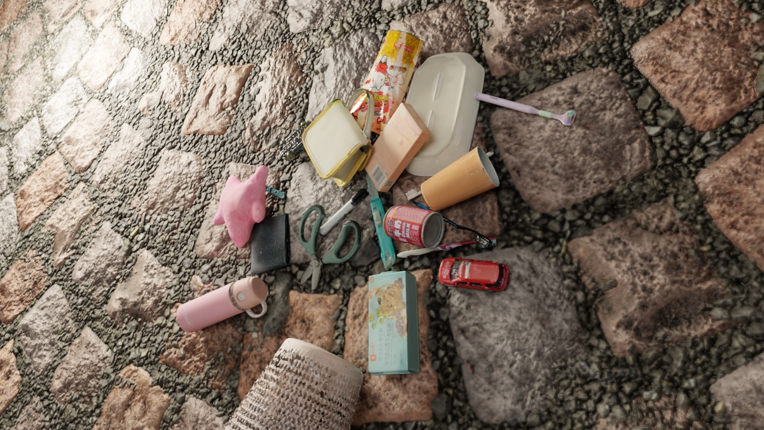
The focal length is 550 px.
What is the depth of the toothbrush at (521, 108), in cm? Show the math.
Opposite edges: (476, 99), (575, 118)
True span across the line of sight ≈ 18.0 cm
Apparent span = √((575 - 476)² + (118 - 99)²) = 101 px
Distance = focal length · true span / apparent span = 550 · 18.0 / 101 = 98.0 cm
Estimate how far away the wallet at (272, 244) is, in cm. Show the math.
Opposite edges: (269, 217), (270, 270)
True span across the line of sight ≈ 11.4 cm
Apparent span = √((270 - 269)² + (270 - 217)²) = 53 px
Distance = focal length · true span / apparent span = 550 · 11.4 / 53 = 118.3 cm
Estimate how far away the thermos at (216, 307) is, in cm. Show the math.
Opposite edges: (176, 314), (268, 294)
True span across the line of sight ≈ 19.6 cm
Apparent span = √((268 - 176)² + (314 - 294)²) = 94 px
Distance = focal length · true span / apparent span = 550 · 19.6 / 94 = 114.7 cm
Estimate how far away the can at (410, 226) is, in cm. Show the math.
Opposite edges: (384, 219), (444, 232)
True span across the line of sight ≈ 11.1 cm
Apparent span = √((444 - 384)² + (232 - 219)²) = 61 px
Distance = focal length · true span / apparent span = 550 · 11.1 / 61 = 100.1 cm
